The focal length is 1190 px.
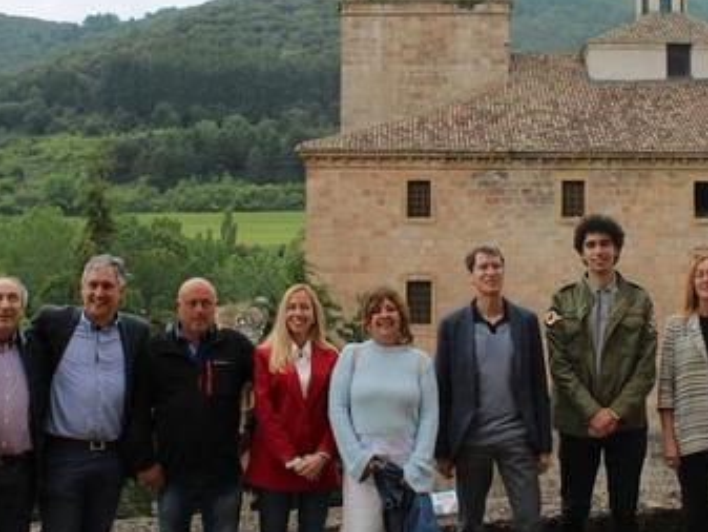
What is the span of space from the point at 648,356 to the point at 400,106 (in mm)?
24275

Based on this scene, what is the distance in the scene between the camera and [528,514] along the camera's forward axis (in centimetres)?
514

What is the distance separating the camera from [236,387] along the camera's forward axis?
16.9ft

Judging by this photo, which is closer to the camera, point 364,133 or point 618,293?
point 618,293

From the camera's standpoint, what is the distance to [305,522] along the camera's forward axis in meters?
5.14

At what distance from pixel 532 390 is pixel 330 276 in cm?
1982

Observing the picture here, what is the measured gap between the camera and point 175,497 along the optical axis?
16.4ft

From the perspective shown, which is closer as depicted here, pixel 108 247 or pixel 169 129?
pixel 108 247

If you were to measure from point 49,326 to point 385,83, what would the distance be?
24.7 m

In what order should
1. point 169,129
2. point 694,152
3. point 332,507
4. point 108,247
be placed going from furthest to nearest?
point 169,129
point 108,247
point 694,152
point 332,507

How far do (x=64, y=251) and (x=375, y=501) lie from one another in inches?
1719

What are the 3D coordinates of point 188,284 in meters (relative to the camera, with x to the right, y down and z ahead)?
(-0.70, 0.08, 5.03)

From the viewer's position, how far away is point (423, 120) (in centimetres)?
2576

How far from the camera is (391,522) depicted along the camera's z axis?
16.4ft

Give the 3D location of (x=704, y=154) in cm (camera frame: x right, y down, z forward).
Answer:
(745, -236, 2493)

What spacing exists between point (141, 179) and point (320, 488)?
64786 millimetres

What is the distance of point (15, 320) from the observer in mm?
4982

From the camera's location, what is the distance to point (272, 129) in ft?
233

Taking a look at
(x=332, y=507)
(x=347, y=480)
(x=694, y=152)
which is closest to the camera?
(x=347, y=480)

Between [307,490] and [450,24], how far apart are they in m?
24.6

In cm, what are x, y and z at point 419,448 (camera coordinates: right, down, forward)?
(27, 76, 503)

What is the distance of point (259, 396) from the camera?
515 centimetres

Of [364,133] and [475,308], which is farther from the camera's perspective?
[364,133]
